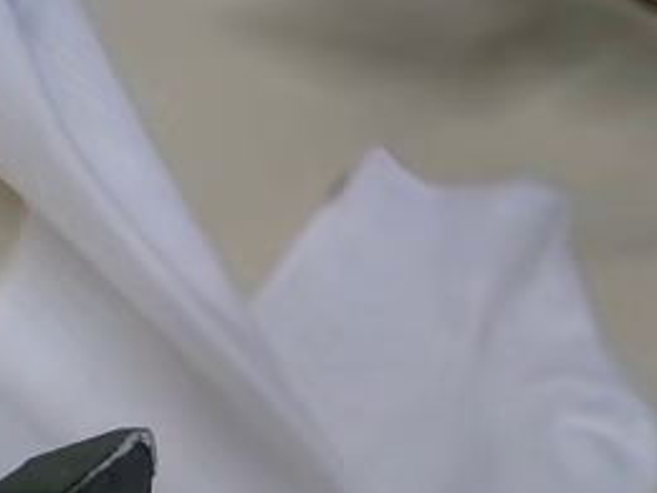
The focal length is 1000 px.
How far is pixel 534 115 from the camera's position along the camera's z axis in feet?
0.96

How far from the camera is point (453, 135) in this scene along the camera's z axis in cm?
26.8

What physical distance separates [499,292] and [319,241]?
0.150 feet

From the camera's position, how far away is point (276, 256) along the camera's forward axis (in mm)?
210

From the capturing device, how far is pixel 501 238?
0.810ft

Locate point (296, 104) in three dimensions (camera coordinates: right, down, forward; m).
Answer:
(-0.008, -0.034, 0.249)

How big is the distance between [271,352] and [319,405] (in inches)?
0.54

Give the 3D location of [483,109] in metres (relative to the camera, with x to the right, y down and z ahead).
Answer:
(0.043, -0.037, 0.281)

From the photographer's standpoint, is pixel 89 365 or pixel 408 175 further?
pixel 408 175

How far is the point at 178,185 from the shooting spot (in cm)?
21.1

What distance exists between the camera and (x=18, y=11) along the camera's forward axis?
21.6 cm

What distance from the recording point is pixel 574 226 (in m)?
0.26

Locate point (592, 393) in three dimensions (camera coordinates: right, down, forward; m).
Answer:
(0.060, 0.033, 0.224)

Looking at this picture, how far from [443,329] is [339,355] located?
0.03 metres

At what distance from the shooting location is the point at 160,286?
19.1cm

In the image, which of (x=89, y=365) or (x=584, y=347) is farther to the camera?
(x=584, y=347)

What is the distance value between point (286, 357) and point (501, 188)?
9.4 centimetres

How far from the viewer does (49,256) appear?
7.35 inches

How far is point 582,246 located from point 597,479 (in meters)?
0.07

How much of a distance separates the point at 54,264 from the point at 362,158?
0.286 feet
